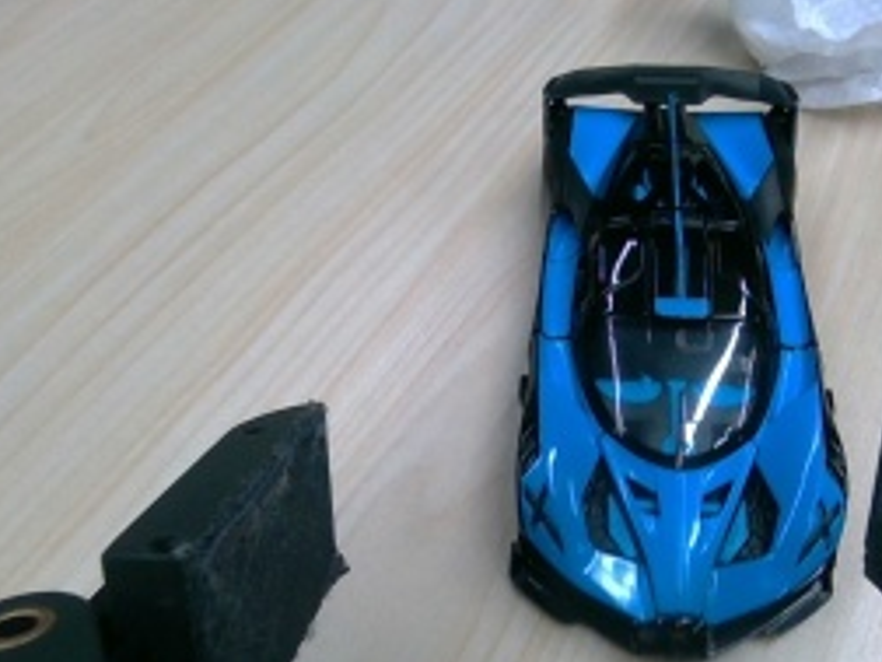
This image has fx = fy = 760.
Suppose a coordinate system puts the wipe at a higher x than the car. Toward which image side, left or right, does x increase?
Right.
If this photo were flipped horizontally, left to right, would the wipe be on the left or right side of the car?
Left.
A time-of-flight sensor at the camera times light round trips. Which gives the longer round trip: the car or the wipe?
The wipe.
Viewed upside down, would the wipe look lower in the photo than the car?
Yes.
